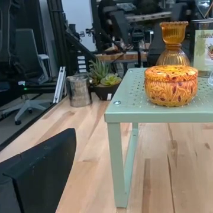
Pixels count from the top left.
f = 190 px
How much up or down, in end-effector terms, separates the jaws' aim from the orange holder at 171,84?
0.009 m up.
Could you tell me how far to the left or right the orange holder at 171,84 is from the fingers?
0.027 m to the right.
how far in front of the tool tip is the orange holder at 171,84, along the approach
About 0.096 m.
